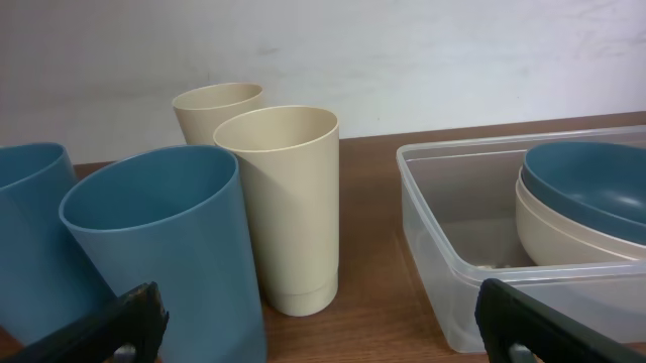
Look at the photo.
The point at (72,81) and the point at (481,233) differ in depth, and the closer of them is the point at (481,233).
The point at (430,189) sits 15 inches from the camera.
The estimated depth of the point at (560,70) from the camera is 24 inches.
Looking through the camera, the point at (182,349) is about 8 inches away.
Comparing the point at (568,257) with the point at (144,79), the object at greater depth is the point at (144,79).
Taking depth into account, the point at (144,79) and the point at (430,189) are 20 inches apart.
